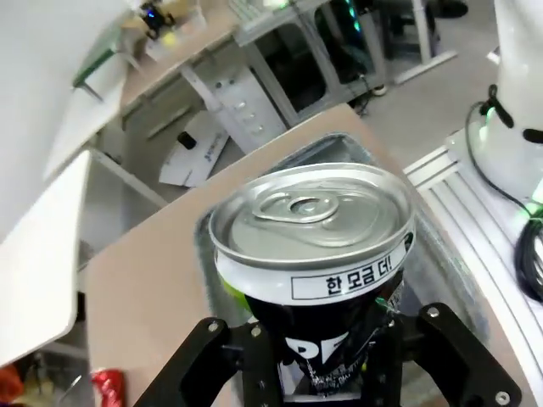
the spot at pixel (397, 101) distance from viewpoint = 1486 millimetres
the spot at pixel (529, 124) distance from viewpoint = 271 millimetres
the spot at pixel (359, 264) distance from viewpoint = 86 millimetres
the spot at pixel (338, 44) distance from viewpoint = 1647 millimetres
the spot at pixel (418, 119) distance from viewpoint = 1375 millimetres
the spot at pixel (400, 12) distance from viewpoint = 1466 millimetres
